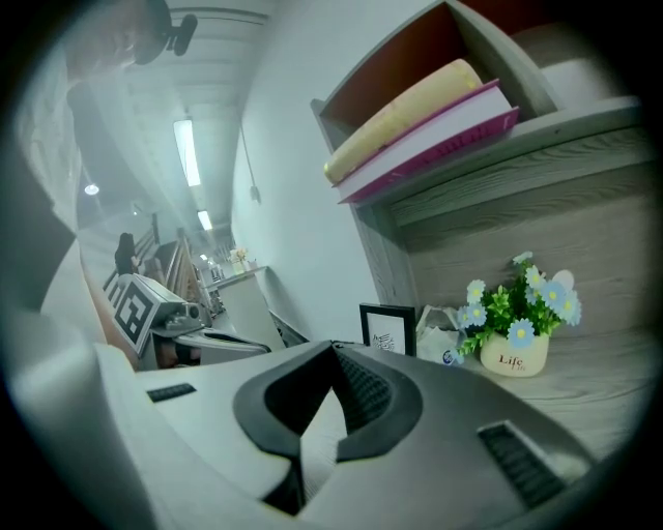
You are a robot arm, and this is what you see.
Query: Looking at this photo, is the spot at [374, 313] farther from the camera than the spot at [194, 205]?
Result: No
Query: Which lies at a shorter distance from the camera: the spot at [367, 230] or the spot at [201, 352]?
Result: The spot at [201, 352]
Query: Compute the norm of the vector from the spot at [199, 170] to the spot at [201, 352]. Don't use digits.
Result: Two hundred eighty-four centimetres
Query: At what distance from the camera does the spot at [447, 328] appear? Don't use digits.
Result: Thirty-one centimetres
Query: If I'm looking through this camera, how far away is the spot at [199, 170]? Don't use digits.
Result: One hundred seventy-two centimetres
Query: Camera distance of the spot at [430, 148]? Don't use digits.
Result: Twelve centimetres
